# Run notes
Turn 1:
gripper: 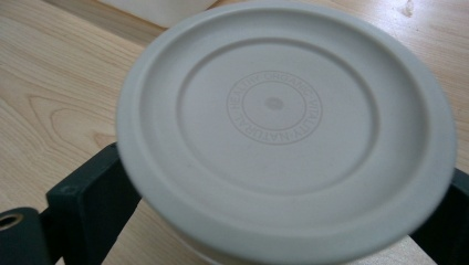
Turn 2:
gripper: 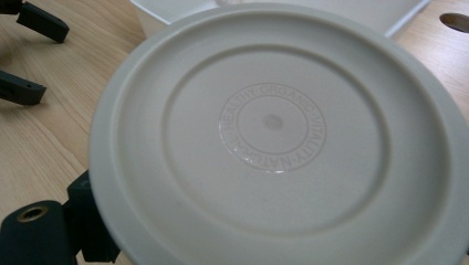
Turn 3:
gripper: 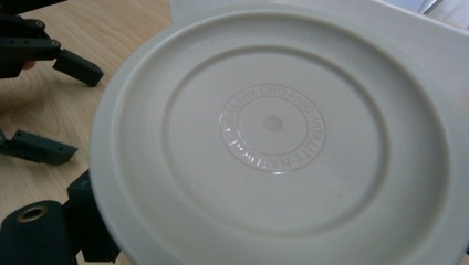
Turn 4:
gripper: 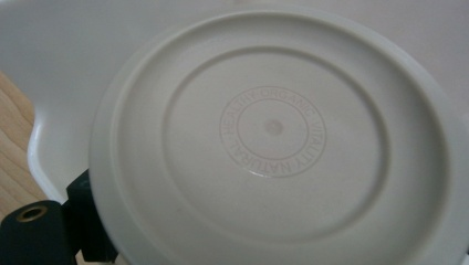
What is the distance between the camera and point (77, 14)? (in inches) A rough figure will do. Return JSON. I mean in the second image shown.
{"estimate_in": 12}
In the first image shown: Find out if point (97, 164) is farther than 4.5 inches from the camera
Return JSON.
{"estimate": false}
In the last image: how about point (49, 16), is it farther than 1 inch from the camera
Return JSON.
{"estimate": true}
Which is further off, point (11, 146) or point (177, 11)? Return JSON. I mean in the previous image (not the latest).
{"estimate": "point (177, 11)"}
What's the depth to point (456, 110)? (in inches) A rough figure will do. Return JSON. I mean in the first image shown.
{"estimate_in": 6}
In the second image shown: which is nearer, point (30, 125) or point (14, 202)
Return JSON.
{"estimate": "point (14, 202)"}
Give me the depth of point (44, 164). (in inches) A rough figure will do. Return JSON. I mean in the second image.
{"estimate_in": 7}
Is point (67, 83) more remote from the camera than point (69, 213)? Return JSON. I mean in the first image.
{"estimate": true}
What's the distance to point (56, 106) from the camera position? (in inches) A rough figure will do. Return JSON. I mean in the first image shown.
{"estimate_in": 7}
